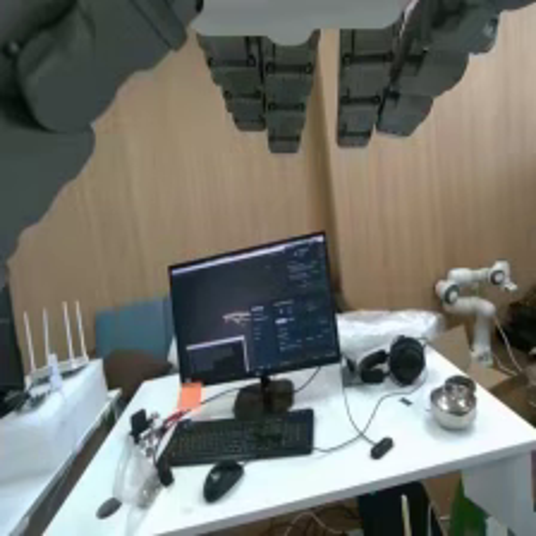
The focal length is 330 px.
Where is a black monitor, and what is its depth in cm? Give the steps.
Location: (264, 312)
Edge pixels: (178, 336), (333, 318)
Apparent span = √((333 - 178)² + (336 - 318)²) = 156 px
True span ≈ 52.1 cm
Distance = focal length × true span / apparent span = 330 × 52.1 / 156 = 110.2 cm
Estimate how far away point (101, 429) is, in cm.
133.9
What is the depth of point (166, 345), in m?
2.48
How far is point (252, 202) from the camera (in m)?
2.79
